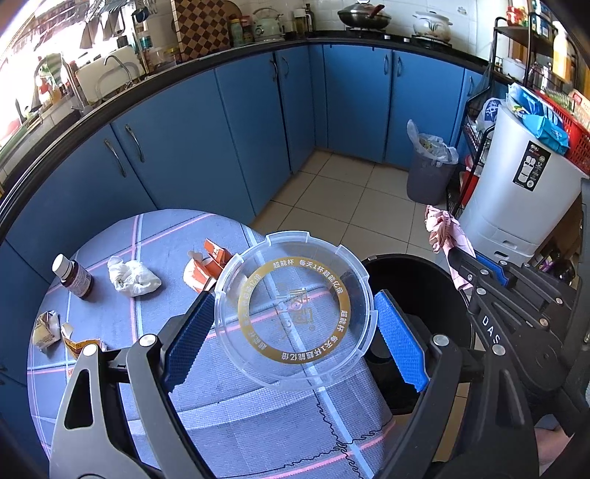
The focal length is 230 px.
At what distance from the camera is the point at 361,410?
0.453 ft

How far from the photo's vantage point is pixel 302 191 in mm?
1233

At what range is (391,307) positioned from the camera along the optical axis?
0.310ft

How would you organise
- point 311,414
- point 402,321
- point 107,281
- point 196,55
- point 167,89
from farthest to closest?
point 196,55 > point 167,89 > point 107,281 > point 311,414 > point 402,321

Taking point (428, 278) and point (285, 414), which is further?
point (428, 278)

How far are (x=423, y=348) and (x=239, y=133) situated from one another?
0.87 metres

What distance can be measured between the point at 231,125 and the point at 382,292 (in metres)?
0.80

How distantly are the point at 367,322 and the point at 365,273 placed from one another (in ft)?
0.09

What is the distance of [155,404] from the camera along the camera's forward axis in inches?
1.60

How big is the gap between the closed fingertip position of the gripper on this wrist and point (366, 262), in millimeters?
203

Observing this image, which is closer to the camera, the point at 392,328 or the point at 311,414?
the point at 392,328

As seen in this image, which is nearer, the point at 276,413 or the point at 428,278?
the point at 276,413

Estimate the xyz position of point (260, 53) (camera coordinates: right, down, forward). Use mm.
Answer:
(-132, -730, 678)

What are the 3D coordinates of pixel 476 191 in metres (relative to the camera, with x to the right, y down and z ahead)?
(0.621, -0.154, 0.579)

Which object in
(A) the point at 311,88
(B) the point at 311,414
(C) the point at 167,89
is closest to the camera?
(B) the point at 311,414

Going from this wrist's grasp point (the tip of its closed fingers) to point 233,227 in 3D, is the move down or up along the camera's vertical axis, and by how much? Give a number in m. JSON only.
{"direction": "up", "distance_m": 0.047}

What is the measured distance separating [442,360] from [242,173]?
92.0cm

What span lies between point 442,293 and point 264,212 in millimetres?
968

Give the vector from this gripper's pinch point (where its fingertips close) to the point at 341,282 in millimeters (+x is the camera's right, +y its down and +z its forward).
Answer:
(26, -10, -12)

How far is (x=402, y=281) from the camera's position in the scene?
33.5cm

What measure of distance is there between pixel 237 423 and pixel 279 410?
0.129 feet

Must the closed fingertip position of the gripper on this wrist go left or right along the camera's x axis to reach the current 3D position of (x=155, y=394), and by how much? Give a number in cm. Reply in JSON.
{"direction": "left", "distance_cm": 3.9}

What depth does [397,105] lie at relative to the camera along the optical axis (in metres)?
0.97

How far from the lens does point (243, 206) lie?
3.183 feet

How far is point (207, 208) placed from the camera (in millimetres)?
773

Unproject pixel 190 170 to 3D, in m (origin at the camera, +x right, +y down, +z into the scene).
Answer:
(-0.323, -0.209, 0.640)

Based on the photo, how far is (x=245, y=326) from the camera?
0.11 m
